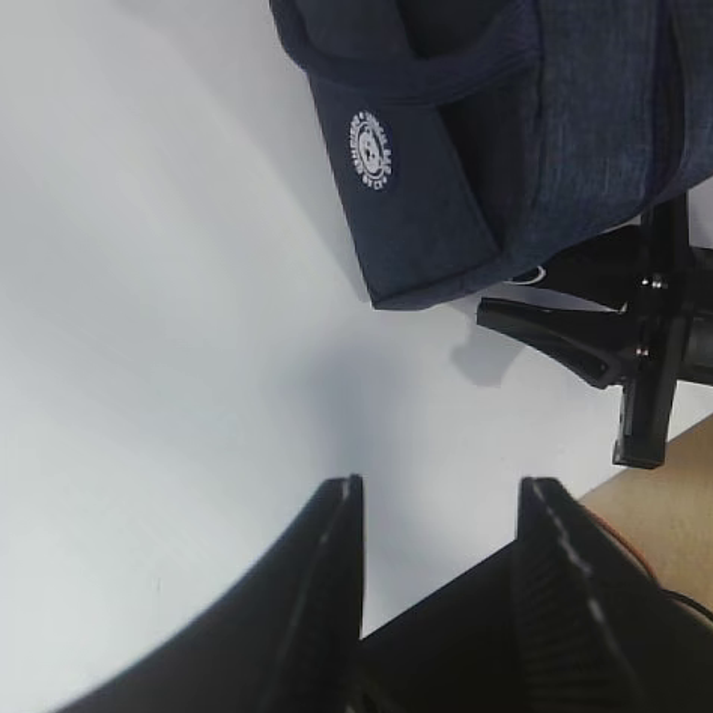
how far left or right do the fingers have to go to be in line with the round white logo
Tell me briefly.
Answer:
Roughly 1.2 inches left for the round white logo.
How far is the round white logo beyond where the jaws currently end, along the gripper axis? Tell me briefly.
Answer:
That'd be 9.3 inches.
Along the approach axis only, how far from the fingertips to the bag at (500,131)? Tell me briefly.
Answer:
6.1 inches along the approach axis.
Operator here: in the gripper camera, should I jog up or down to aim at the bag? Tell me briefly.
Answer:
The gripper should go up.
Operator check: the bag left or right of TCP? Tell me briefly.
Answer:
Right for the bag.
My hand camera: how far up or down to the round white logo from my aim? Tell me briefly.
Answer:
That's 1.4 inches up, gripper frame.
